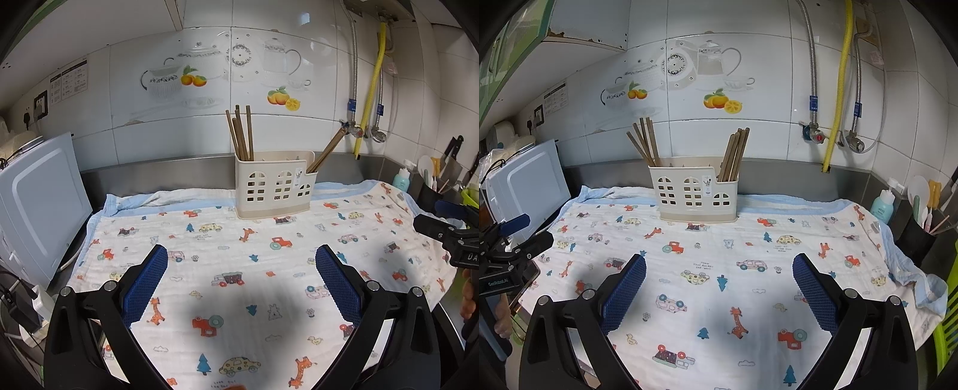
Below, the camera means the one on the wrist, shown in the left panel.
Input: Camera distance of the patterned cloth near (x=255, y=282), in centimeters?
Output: 27.9
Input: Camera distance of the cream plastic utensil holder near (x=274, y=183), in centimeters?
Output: 39.4
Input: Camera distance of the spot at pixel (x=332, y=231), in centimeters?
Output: 38.7
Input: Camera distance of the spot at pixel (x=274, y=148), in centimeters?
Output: 52.2
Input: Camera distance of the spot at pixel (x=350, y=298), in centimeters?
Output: 6.4
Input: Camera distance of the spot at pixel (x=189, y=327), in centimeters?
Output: 20.3
